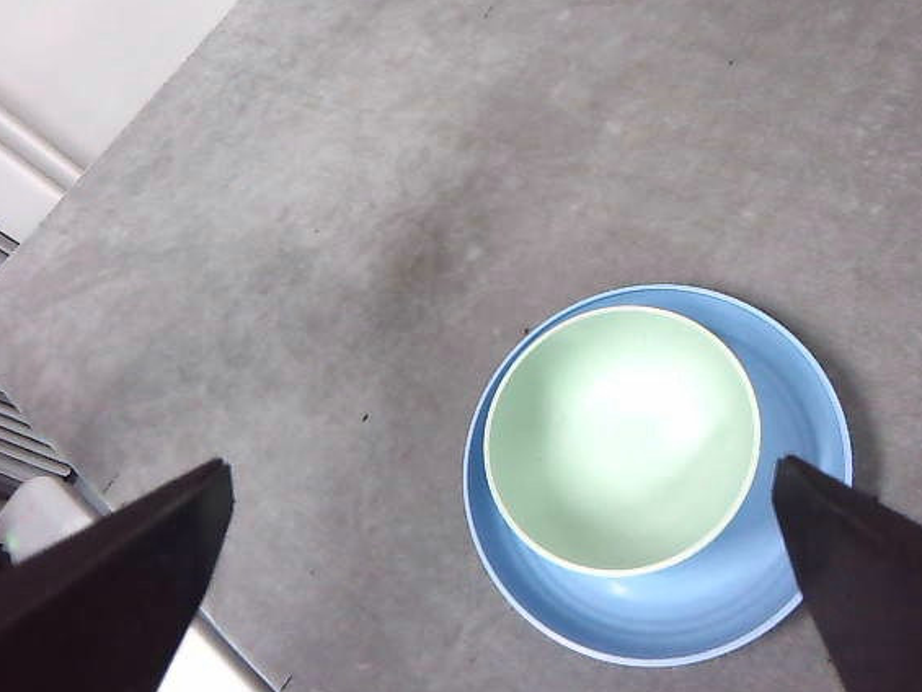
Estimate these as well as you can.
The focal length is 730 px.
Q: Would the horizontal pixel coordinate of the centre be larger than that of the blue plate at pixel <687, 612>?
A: no
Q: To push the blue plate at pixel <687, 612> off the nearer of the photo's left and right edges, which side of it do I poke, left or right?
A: left
